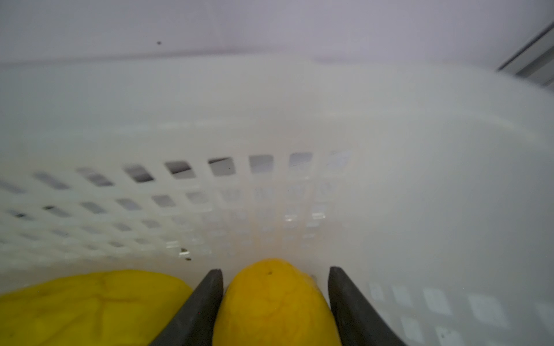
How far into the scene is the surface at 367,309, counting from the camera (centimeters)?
Approximately 6.7 centimeters.

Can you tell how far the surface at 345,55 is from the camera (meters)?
0.113 meters, roughly.

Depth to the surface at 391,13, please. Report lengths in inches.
It's 3.9 inches away.

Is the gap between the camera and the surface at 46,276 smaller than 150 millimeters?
yes

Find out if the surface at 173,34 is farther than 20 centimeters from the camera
no

